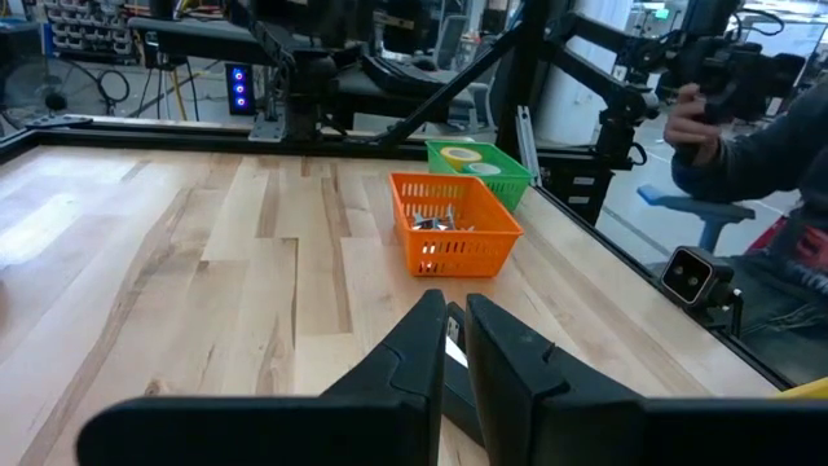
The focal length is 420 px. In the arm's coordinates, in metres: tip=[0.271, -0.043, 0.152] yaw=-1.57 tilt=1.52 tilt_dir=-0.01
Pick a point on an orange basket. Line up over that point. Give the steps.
Orange basket: at (456, 253)
Going straight down, the gripper lands: below the picture
Offset right in the picture ≈ 0.036 m
Offset up in the picture ≈ 0.259 m
Picture right, in the arm's axes = (cos(yaw), sin(yaw)) = (cos(-1.57), sin(-1.57)) = (0.001, -1.000)
Picture up, in the arm's axes = (-sin(yaw), cos(yaw)) = (1.000, 0.001)
Move = offset right * picture right + offset up * picture up = 0.036 * (0.001, -1.000) + 0.259 * (1.000, 0.001) = (0.259, -0.036) m
New position = tip + move = (0.271, -0.043) + (0.259, -0.036) = (0.530, -0.079) m
Length of the move = sqrt(0.259^2 + (-0.036)^2) = 0.261 m
Already lined up (within 0.02 m)? 0.261 >= 0.02, so no
